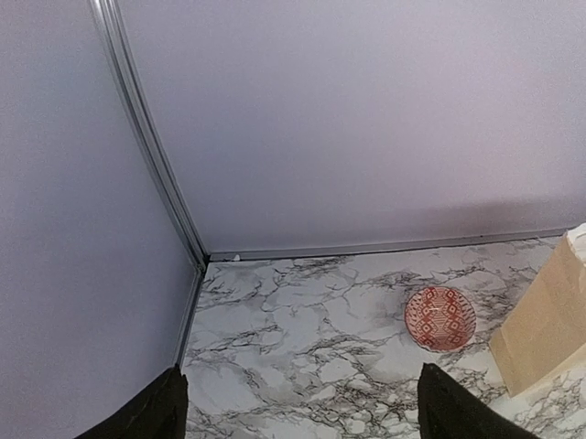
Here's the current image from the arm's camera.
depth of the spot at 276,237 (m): 0.650
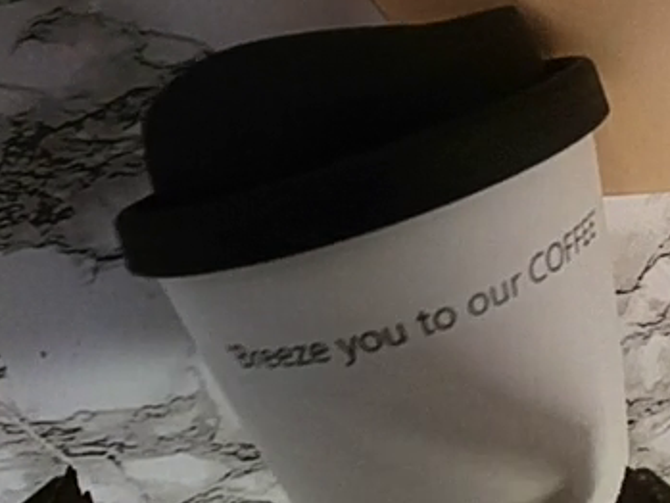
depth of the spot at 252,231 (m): 0.078
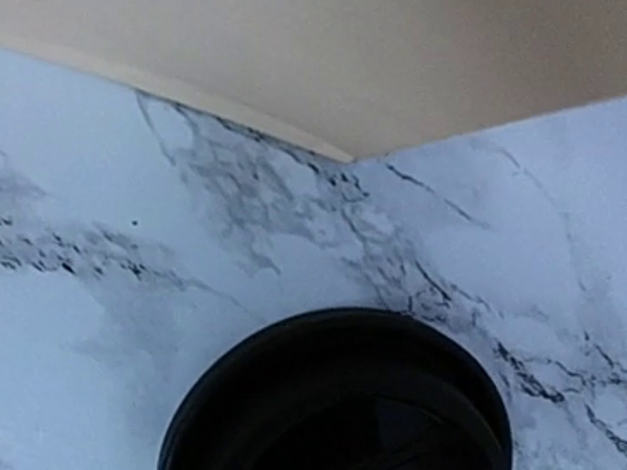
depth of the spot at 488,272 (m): 0.148
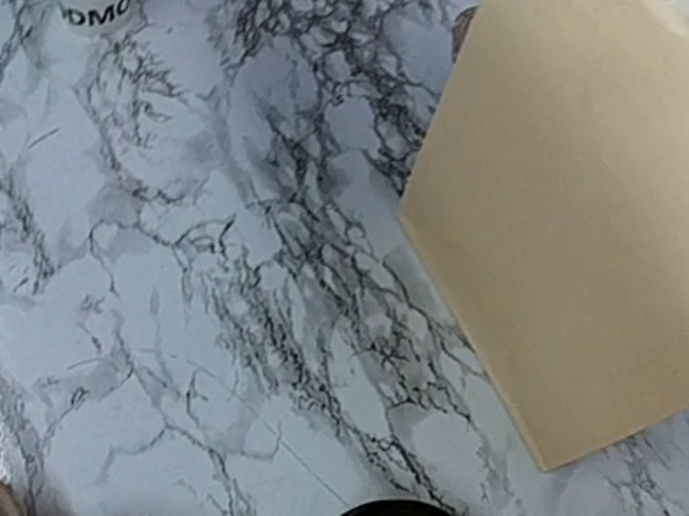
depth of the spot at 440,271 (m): 0.407
